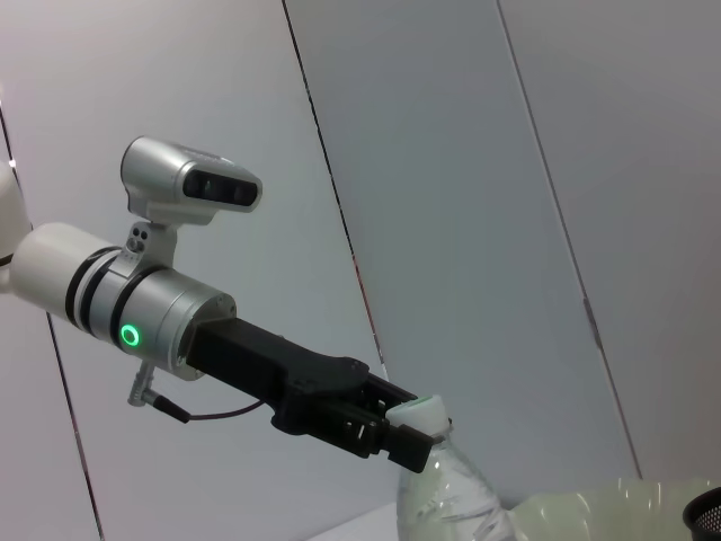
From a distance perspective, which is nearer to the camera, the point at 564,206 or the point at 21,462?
the point at 564,206

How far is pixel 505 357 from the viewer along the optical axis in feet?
2.449

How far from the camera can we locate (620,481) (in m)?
0.576

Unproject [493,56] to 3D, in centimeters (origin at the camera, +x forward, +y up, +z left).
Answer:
(66.8, 21.0, -12.3)

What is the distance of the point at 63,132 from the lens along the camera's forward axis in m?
0.834

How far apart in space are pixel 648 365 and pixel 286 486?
0.499m

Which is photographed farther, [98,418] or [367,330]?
[367,330]

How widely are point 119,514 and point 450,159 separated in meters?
0.556

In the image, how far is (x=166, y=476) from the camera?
826 mm

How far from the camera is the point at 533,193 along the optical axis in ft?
2.168

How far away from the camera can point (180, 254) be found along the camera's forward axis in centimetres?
87.6

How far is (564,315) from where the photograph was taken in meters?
0.657

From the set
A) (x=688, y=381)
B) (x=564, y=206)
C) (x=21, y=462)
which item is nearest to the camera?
(x=688, y=381)

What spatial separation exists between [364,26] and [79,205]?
410mm

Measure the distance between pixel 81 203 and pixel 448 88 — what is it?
1.501 feet

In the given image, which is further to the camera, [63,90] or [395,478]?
[395,478]

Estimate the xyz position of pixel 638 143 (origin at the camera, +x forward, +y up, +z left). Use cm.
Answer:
(55.2, 10.3, -21.7)

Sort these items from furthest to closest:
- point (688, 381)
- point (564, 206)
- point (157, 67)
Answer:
point (157, 67) → point (564, 206) → point (688, 381)

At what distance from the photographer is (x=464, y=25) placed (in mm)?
695

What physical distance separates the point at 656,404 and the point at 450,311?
10.92 inches

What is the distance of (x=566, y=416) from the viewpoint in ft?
2.251

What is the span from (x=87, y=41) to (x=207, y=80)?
153 millimetres

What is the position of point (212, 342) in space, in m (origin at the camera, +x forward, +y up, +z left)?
(0.397, -0.041, 0.090)
